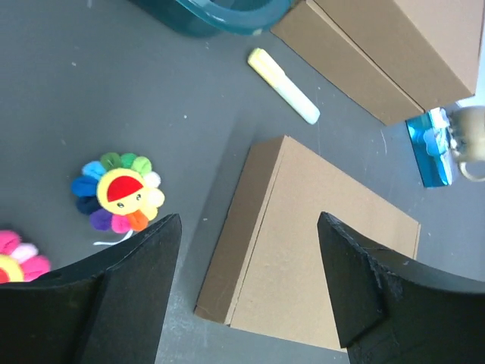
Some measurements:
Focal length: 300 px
* **left or right the thicker cardboard box at pixel (307, 29):** Right
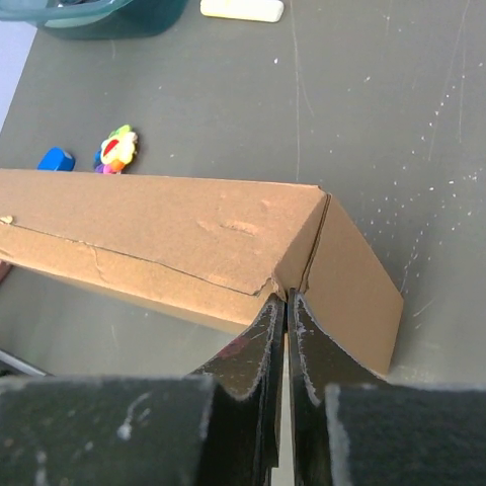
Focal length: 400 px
* **left or right the thicker cardboard box at pixel (197, 250):** Left
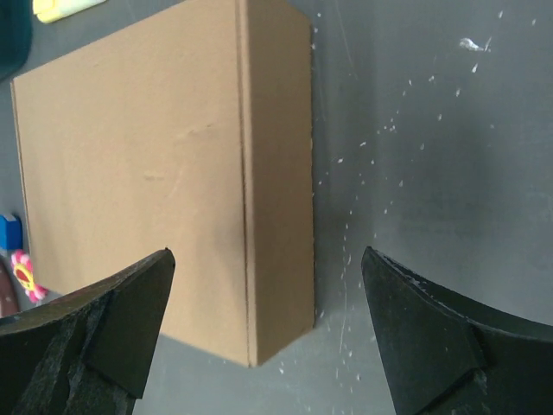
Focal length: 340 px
* **left or right the thicker cardboard box at pixel (164, 134):** Left
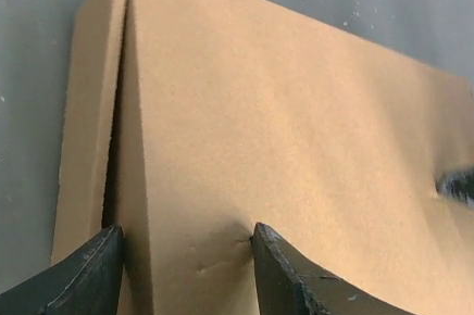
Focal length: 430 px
* **left or right the thicker cardboard box at pixel (259, 114):** Right
